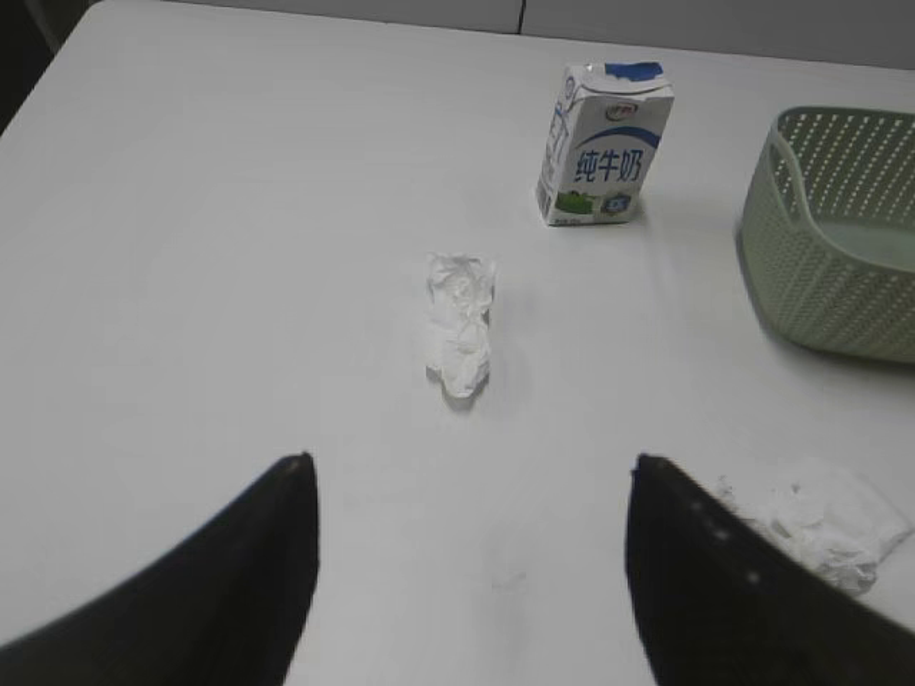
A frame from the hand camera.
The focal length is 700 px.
In the camera's view, would moving the gripper a little to the left bring it sideways nearer to the larger tissue at (815, 518)?
(A) yes (B) no
B
If a rail moved the gripper sideways until it reached the larger tissue at (815, 518), would it carry the gripper right or left in the camera image?
(A) right (B) left
A
